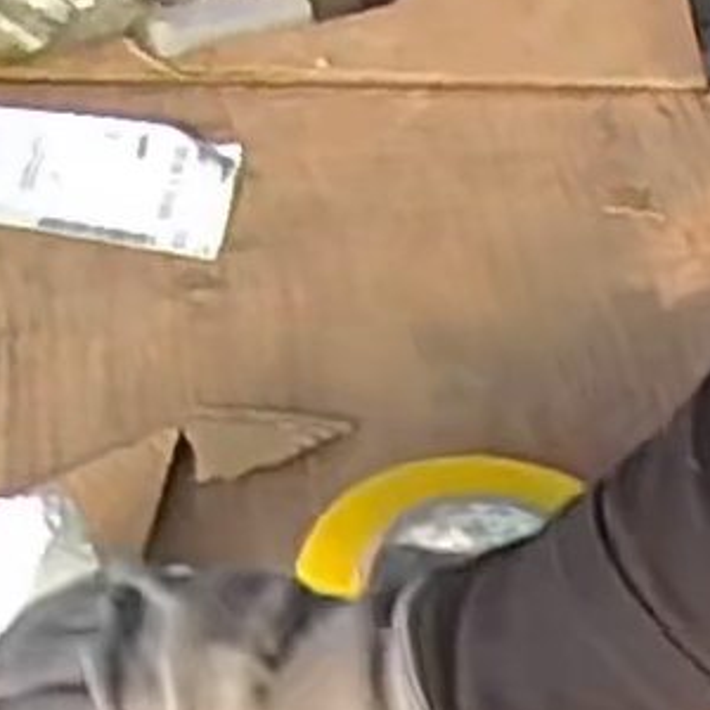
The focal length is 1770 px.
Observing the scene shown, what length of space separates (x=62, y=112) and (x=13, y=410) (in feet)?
0.603

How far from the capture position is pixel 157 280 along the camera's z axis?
75.5cm

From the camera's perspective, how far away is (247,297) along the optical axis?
29.47 inches

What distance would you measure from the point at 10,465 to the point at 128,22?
0.270 metres

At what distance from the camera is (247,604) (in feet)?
1.508

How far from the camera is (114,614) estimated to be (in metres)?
0.474

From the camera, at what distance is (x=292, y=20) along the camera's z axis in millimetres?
878

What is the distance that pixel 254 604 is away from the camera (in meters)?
0.459

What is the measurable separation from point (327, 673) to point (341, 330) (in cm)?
31.2

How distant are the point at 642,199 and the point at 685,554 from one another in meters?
0.426

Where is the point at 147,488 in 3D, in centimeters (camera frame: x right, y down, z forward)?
(-8.0, 5.2, 68.0)

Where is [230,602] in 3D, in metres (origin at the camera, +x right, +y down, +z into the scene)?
(-0.032, 0.064, 0.461)

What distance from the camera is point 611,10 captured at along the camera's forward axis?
90.5 centimetres

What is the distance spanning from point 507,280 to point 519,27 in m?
0.182

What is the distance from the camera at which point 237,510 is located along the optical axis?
68.3 centimetres

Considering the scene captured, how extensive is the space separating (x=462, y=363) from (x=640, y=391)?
7.3 centimetres

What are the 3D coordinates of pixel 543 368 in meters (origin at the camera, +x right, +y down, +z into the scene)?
(0.077, 0.005, 0.743)

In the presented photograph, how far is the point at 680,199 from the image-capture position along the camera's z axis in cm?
80.7
